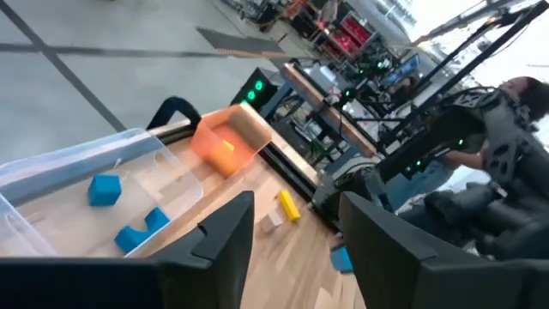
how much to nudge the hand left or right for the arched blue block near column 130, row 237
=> 18.9 cm left
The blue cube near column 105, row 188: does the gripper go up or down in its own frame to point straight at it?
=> down
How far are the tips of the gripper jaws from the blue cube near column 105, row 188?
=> 34.1 cm
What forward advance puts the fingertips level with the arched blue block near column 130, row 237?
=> 18.7 cm
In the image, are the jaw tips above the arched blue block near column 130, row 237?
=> yes
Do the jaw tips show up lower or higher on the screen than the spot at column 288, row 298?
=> higher
